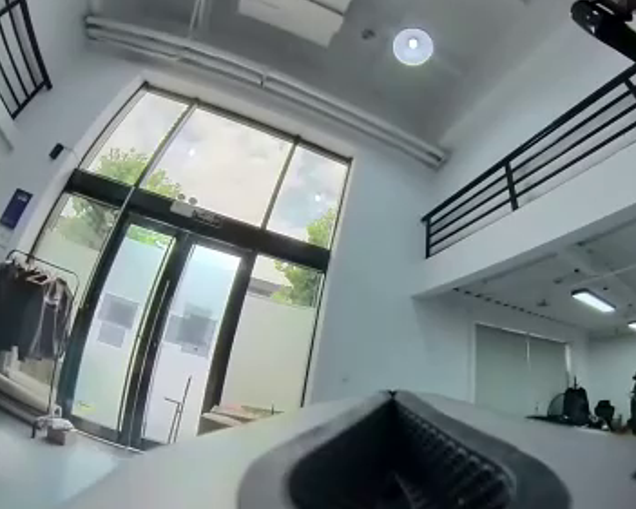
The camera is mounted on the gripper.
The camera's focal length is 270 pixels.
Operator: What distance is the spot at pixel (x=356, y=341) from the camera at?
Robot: roughly 3.09 metres
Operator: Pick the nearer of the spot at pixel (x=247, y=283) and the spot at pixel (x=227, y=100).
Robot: the spot at pixel (x=247, y=283)
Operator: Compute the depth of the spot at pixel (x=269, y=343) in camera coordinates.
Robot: roughly 3.09 metres
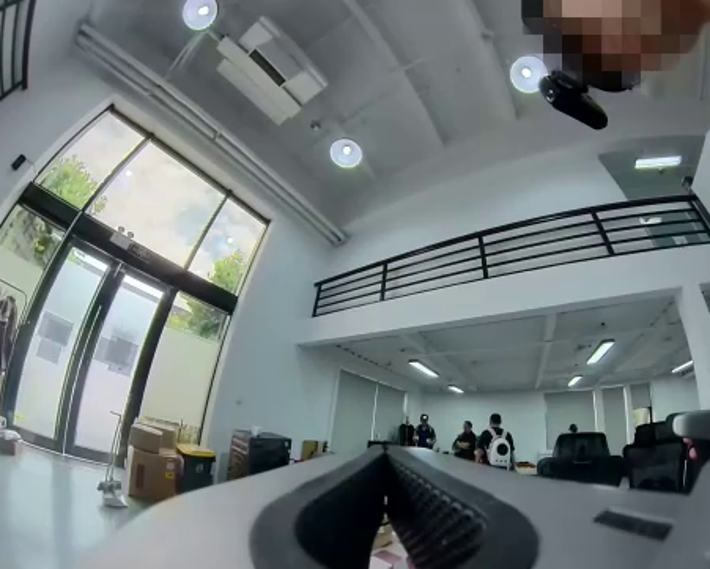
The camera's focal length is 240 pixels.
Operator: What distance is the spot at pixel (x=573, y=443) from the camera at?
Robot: roughly 0.80 metres
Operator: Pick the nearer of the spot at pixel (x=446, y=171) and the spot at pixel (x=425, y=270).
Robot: the spot at pixel (x=425, y=270)
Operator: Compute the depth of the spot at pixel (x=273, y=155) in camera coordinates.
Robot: roughly 4.39 metres
